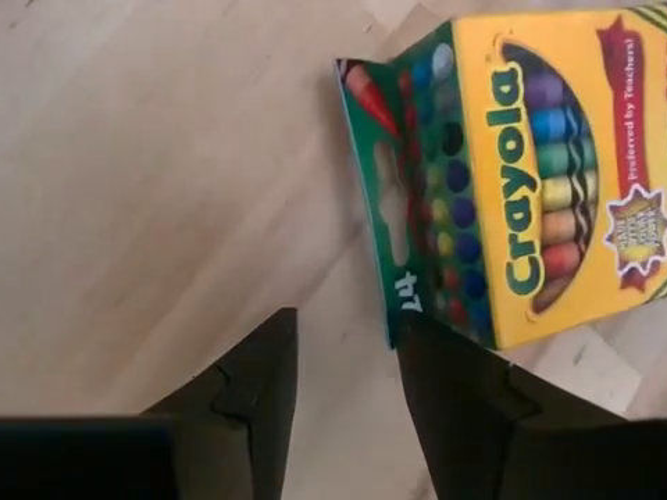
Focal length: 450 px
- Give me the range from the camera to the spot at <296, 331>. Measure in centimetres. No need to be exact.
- around 10 centimetres
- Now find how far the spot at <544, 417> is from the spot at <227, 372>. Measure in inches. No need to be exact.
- around 2 inches
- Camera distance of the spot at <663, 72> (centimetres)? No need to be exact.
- around 11 centimetres
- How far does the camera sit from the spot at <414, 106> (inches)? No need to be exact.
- around 4 inches
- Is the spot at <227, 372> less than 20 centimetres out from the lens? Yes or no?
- yes
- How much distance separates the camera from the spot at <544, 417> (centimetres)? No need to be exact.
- around 6 centimetres
